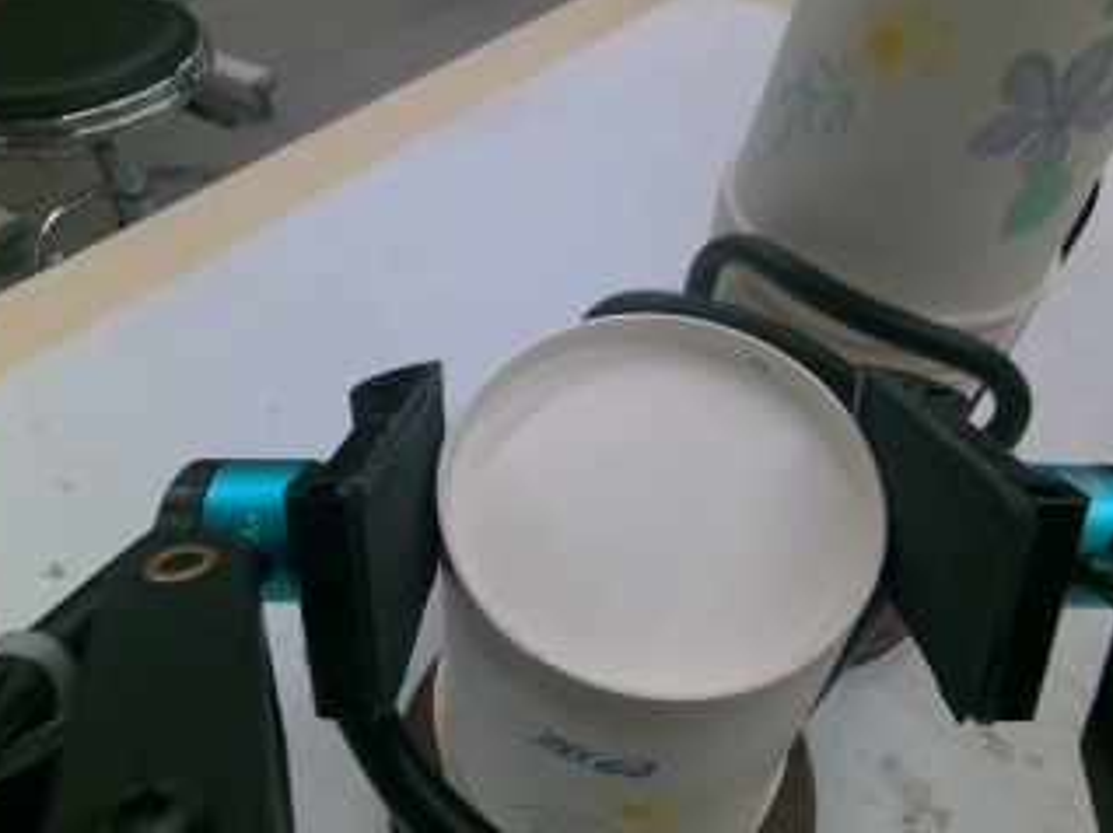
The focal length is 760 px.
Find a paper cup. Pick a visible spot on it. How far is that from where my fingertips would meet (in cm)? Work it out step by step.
Where the fingertips would meet: at (645, 463), depth: about 11.4 cm
Paper cup: at (659, 498), depth: about 8.8 cm
Forward = object depth - fingertip depth = 8.8 - 11.4 = -2.6 cm
Right of the fingertips: about -0.1 cm
Down from the fingertips: about 0.2 cm
Distance = sqrt(forward^2 + right^2 + down^2) = sqrt((-2.6)^2 + (-0.1)^2 + 0.2^2) = 2.6 cm
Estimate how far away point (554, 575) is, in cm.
8.2
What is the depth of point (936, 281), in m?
0.135
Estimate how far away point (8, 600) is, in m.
0.226
